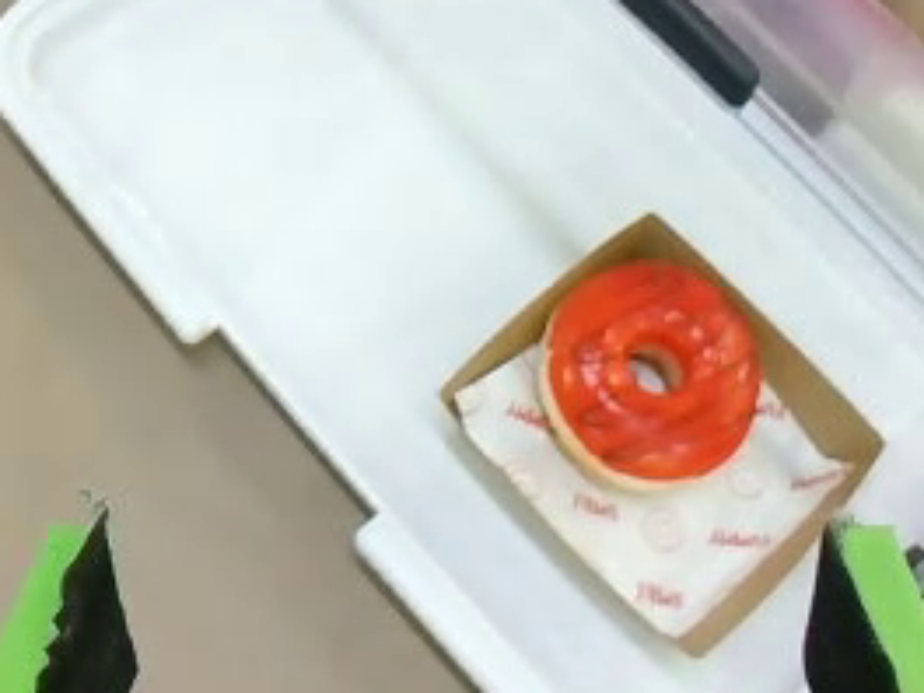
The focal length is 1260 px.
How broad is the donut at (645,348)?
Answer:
Approximately 0.090 m.
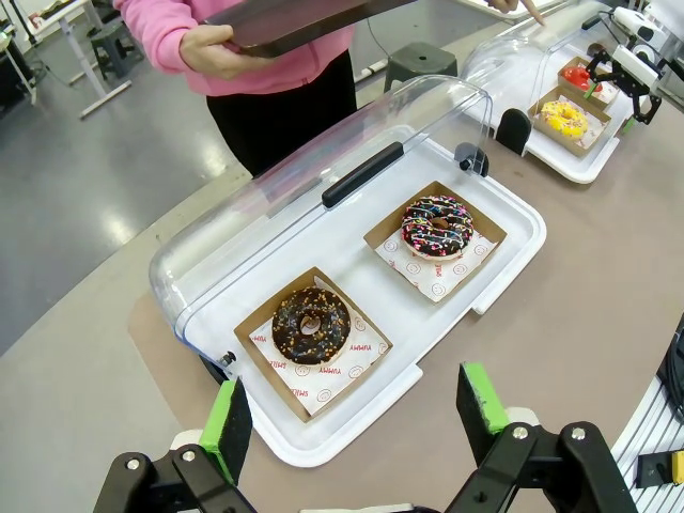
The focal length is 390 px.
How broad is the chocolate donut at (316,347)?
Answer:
Approximately 0.091 m.
